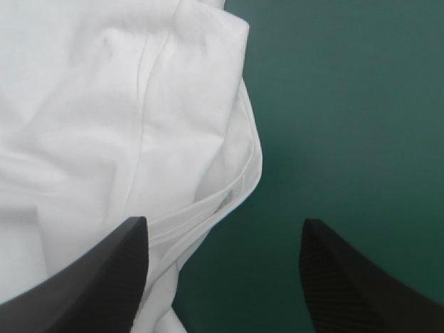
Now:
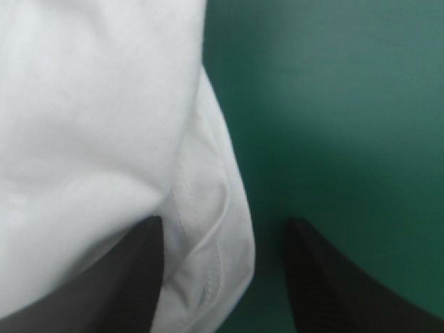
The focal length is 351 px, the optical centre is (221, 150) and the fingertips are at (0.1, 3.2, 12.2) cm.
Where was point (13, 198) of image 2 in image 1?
[146, 136]
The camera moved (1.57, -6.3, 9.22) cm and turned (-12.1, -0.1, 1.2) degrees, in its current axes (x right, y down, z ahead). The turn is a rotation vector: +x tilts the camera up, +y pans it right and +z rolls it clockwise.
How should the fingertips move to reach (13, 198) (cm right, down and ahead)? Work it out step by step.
In image 1: (146, 136)
Lens distortion: small
Without the rotation = (146, 136) rotated by (12.1, 0.1, -1.2) degrees = (143, 62)
Parallax in y = 62 - 198 = -136 px
Pixels from centre = 62 - 150 = -88 px
Depth = (focal length × move down - pixels from centre × move ahead) / parallax = (351 × (-6.3) - (-88) × 9.22) / (-136) = (-2211.3 - (-811.36)) / (-136) = -1399.94 / (-136) = 10.3 cm
Right of the camera = (x - centre x) × depth / focal length = (13 - 221) × 10.3 / 351 = -6.1 cm
Down from the camera = (y - centre y) × depth / focal length = (198 - 150) × 10.3 / 351 = 1.4 cm
From the fingertips = (right, down, depth) - fingertips = (-6.1, 1.4, 10.3) - (0.1, 3.2, 12.2) = (-6.2, -1.8, -1.9) cm
Between the fingers? no
